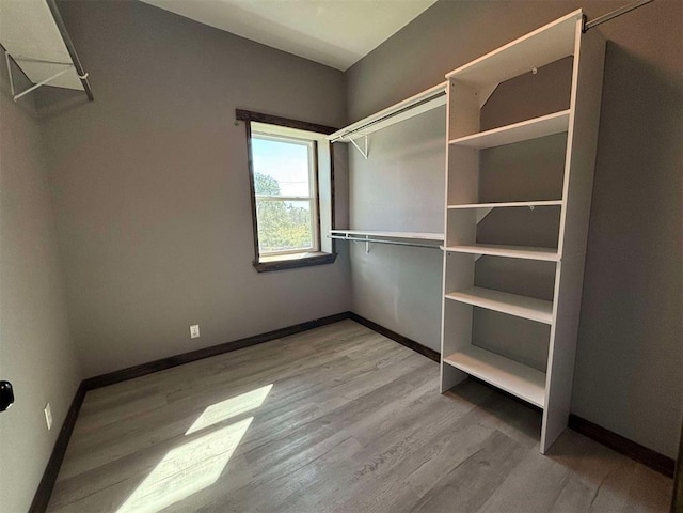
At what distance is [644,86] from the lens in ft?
4.06

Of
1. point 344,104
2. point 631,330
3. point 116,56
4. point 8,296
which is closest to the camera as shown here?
point 8,296

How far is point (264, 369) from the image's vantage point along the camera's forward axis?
2.28 meters

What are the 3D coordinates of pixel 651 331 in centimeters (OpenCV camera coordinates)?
(145, 35, 129)

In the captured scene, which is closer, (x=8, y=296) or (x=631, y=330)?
(x=8, y=296)

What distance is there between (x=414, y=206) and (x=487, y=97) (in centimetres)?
91

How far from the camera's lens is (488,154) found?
1.82 m

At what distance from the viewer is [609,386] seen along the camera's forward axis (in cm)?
144

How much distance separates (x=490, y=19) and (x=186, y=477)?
3.08 meters

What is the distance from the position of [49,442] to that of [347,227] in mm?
2689

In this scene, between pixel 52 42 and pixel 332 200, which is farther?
pixel 332 200

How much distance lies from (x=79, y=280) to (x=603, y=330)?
10.6 ft

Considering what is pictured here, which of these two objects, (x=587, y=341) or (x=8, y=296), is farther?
(x=587, y=341)

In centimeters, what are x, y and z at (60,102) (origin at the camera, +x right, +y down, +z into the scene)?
(-181, -99, 178)

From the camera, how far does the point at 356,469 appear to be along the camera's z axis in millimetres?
1355

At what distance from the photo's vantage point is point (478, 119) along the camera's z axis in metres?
1.80

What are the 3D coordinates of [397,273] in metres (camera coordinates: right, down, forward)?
(0.54, 0.16, 2.65)

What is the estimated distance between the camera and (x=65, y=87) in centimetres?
175

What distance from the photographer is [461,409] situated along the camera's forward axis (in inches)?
69.2

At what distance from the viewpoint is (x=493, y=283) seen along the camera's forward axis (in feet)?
6.19

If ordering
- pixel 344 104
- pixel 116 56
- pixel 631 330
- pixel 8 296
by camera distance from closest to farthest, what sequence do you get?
pixel 8 296 → pixel 631 330 → pixel 116 56 → pixel 344 104

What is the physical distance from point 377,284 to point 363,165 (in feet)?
4.15

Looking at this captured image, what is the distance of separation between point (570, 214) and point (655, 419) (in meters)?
1.06
